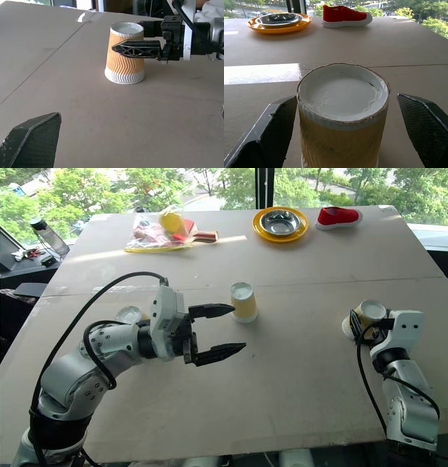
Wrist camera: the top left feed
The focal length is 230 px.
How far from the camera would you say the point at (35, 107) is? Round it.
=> Approximately 34 centimetres.
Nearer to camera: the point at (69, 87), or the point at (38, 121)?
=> The point at (38, 121).
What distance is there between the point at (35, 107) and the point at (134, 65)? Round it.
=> Approximately 17 centimetres.
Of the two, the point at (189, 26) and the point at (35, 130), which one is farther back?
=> The point at (189, 26).
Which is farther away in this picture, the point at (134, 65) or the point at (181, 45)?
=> The point at (134, 65).
